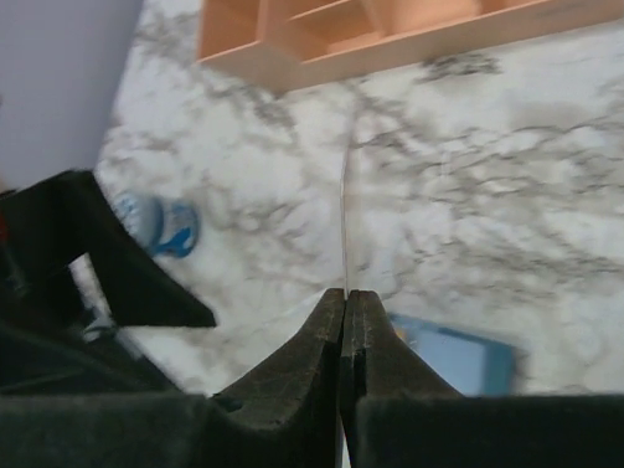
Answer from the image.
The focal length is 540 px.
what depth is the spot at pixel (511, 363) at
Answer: Roughly 327 millimeters.
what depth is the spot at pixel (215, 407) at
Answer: Roughly 35 millimeters.
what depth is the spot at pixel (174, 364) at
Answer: Roughly 593 millimeters.
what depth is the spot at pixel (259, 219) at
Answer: Roughly 525 millimeters.
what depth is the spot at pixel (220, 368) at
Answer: Roughly 540 millimeters.
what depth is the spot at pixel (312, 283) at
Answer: Roughly 469 millimeters.
